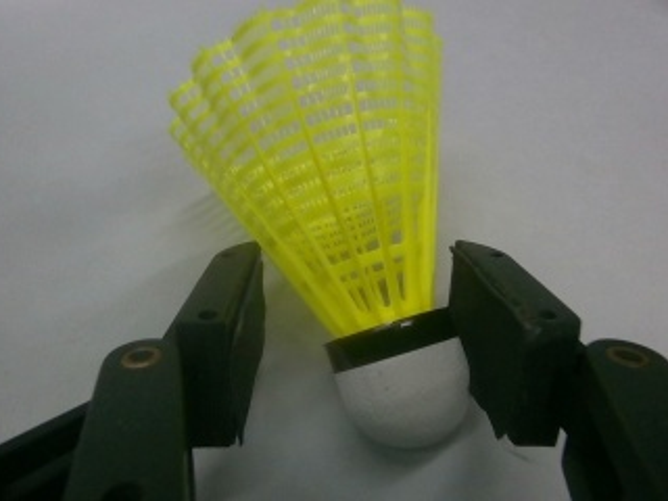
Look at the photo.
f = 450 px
depth of the yellow shuttlecock at pixel [345, 209]
(a) 79 mm
(b) 45 mm
Answer: a
depth of the spot at [621, 462]
(a) 51 mm
(b) 32 mm
Answer: a
depth of the spot at [201, 186]
(a) 128 mm
(b) 43 mm
(c) 74 mm
Answer: a
